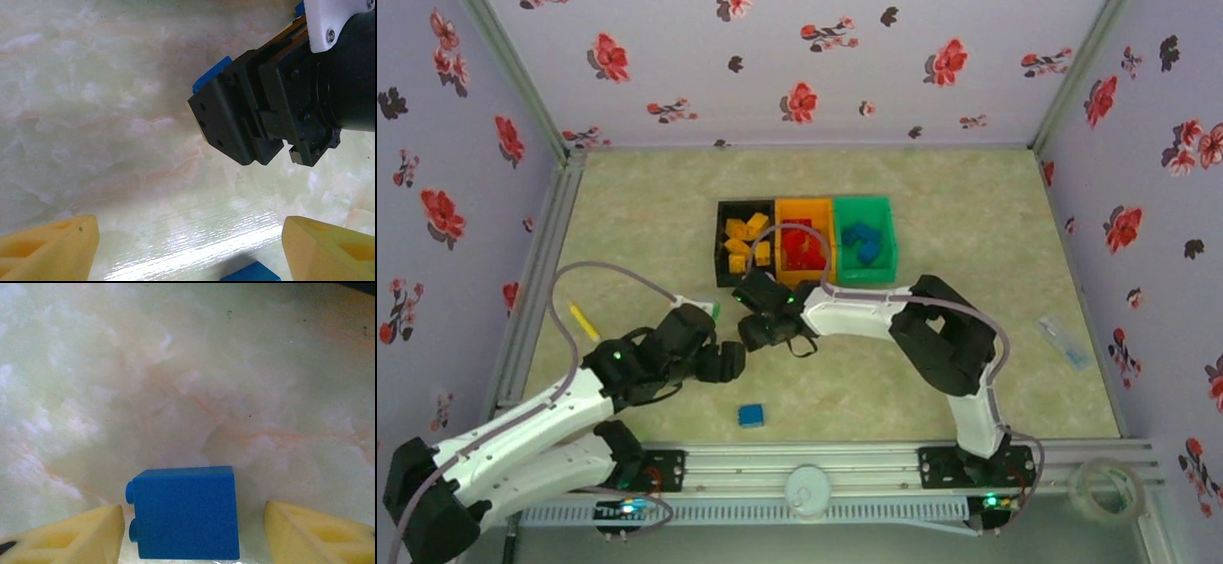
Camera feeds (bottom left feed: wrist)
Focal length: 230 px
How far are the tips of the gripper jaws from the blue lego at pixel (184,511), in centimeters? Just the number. 1.1
